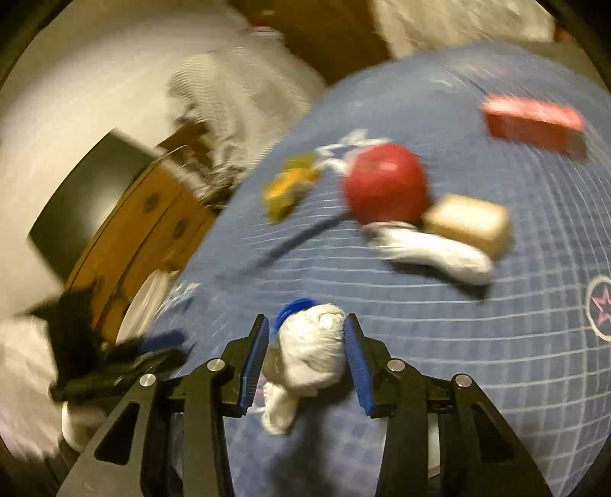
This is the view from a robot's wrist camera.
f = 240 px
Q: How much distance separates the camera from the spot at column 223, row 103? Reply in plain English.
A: Along the camera's viewing axis, the spot at column 223, row 103 is 1076 millimetres out.
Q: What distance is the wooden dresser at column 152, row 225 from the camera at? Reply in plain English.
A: As far as I can tell, the wooden dresser at column 152, row 225 is 832 millimetres from the camera.
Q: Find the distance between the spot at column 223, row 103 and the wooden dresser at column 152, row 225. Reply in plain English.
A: distance from the spot at column 223, row 103 to the wooden dresser at column 152, row 225 is roughly 822 millimetres
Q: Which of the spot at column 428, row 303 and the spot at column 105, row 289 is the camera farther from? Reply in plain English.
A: Checking the spot at column 428, row 303 against the spot at column 105, row 289, the farther from the camera turns out to be the spot at column 105, row 289.
